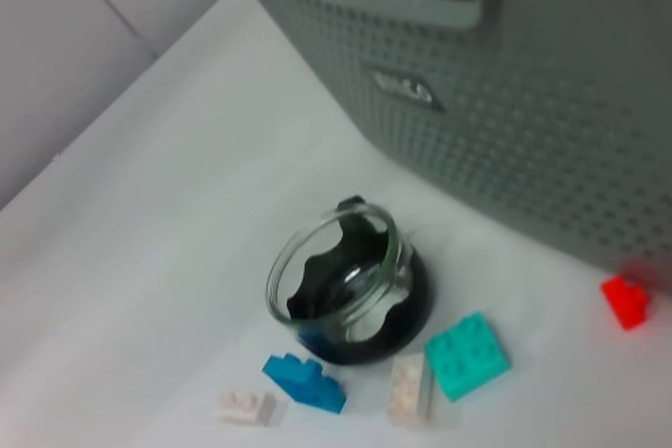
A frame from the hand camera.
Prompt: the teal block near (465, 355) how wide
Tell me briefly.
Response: 3.1cm or so.

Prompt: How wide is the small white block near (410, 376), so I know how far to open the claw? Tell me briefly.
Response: Probably around 1.8cm.

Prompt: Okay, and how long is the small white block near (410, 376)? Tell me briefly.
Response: Approximately 3.3cm.

